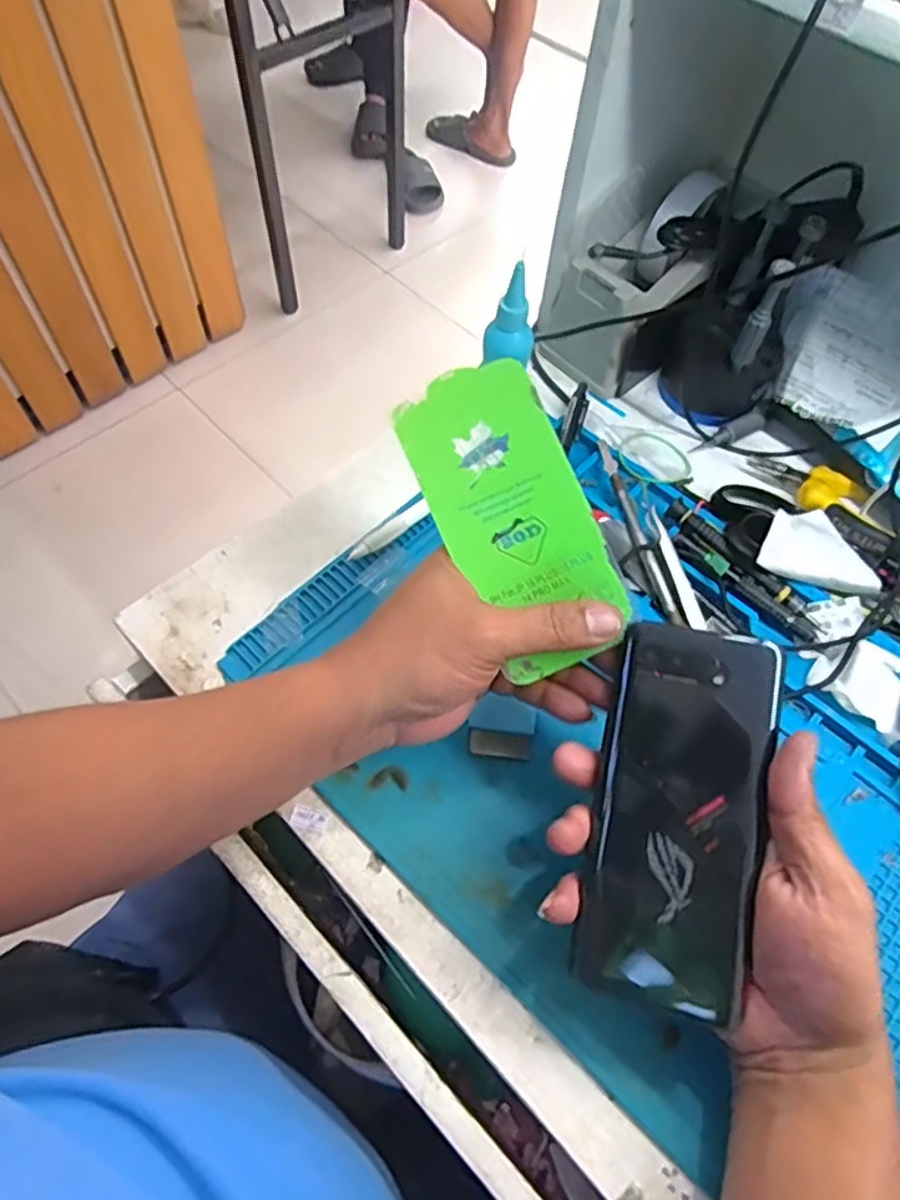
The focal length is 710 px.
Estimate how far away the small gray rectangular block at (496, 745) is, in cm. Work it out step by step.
Edge pixels: (467, 742), (531, 750)
Physical size parallel to the image plane ≈ 3.8 cm
Size in pixels = sqrt((531 - 467)^2 + (750 - 742)^2) = 64 px
Distance from the camera = focal length * physical size / size in pixels = 710 * 3.8 / 64 = 42.2 cm
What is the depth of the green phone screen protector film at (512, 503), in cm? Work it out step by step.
Edge pixels: (446, 373), (579, 663)
Physical size parallel to the image plane ≈ 16.1 cm
Size in pixels = sqrt((579 - 446)^2 + (663 - 373)^2) = 319 px
Distance from the camera = focal length * physical size / size in pixels = 710 * 16.1 / 319 = 35.8 cm
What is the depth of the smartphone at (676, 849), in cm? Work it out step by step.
Edge pixels: (711, 632), (658, 1007)
Physical size parallel to the image plane ≈ 17.3 cm
Size in pixels = sqrt((711 - 658)^2 + (1007 - 632)^2) = 379 px
Distance from the camera = focal length * physical size / size in pixels = 710 * 17.3 / 379 = 32.4 cm
